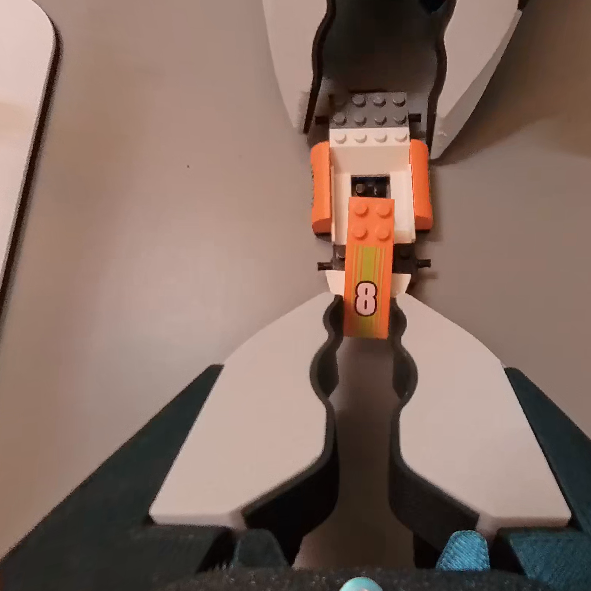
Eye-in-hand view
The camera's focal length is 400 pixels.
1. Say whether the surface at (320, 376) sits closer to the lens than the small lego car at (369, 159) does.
Yes
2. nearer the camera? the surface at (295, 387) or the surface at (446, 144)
surface at (295, 387)
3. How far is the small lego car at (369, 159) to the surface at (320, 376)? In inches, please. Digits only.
4.2
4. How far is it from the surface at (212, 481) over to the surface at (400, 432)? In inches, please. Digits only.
1.4
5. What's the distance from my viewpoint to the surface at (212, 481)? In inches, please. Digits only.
2.7
